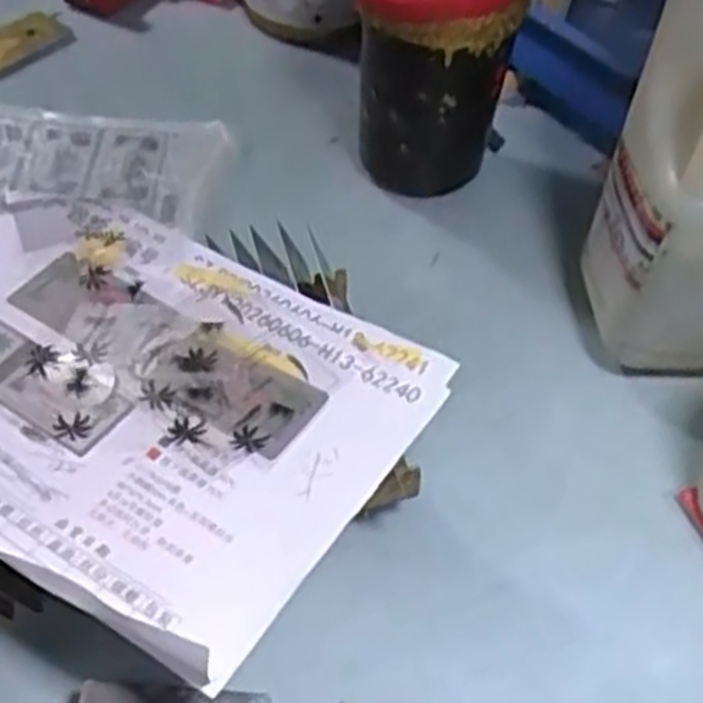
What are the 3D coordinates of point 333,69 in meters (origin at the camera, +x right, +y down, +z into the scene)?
(-0.016, -0.251, 0.890)

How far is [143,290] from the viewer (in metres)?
0.572

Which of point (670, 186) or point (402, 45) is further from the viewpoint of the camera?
point (402, 45)

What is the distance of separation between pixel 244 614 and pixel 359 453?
100 millimetres

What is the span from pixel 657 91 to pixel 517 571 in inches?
10.92

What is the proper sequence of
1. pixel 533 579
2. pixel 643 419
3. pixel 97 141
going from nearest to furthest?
pixel 533 579 → pixel 643 419 → pixel 97 141

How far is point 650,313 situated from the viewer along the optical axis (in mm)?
591

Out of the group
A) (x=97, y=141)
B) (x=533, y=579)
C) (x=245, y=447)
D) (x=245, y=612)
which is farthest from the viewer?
(x=97, y=141)

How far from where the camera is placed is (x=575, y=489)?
0.601 meters

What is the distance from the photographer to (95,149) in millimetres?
788

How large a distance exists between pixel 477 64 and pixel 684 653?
1.289 feet

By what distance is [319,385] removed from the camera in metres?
0.521

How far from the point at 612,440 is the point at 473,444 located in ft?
0.299

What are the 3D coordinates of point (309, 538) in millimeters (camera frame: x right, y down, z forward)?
(-19, 85, 451)

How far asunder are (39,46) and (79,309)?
439 millimetres

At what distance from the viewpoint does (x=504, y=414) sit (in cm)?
63.3

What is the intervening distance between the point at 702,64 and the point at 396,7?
20.9 cm

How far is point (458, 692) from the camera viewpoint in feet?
1.662

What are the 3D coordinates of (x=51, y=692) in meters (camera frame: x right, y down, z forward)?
(-0.152, 0.173, 0.496)

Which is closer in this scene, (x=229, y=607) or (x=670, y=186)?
(x=229, y=607)

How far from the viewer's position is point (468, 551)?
563 millimetres

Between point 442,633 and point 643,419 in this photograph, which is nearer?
point 442,633

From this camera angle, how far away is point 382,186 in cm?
76.0
